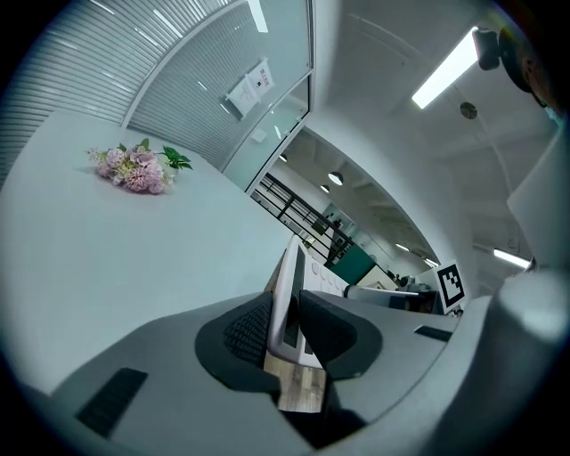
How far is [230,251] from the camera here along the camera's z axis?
312 millimetres

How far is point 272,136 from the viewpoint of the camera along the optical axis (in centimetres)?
187.3

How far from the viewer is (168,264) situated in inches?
6.75

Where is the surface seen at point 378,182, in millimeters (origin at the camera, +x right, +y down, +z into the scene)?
(1847, -903, 2266)

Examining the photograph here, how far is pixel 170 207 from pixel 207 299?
0.247 metres

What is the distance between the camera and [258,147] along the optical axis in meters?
1.787

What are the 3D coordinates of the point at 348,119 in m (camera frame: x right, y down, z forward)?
(1.255, -2.140, 2.092)

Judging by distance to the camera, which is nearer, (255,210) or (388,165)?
(255,210)

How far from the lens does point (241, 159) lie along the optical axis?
1653mm

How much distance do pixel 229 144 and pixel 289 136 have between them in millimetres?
1383

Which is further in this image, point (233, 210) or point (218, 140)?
point (218, 140)

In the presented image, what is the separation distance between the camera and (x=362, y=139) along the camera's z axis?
2143 millimetres

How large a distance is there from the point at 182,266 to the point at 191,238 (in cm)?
8.5

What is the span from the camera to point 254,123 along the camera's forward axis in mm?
1256

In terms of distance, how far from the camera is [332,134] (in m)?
2.196

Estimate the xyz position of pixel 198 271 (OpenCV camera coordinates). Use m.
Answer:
(-0.151, 0.076, 0.205)

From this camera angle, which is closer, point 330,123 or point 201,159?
point 201,159

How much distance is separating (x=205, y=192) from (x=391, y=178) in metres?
3.137

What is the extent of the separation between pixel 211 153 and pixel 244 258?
4.157 ft

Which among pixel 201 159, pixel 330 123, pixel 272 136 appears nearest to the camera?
pixel 201 159

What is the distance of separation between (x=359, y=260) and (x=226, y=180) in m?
2.688

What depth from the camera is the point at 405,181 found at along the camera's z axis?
7.177 feet

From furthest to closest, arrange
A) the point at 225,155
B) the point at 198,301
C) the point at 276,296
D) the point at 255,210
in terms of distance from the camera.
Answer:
the point at 225,155 → the point at 255,210 → the point at 198,301 → the point at 276,296
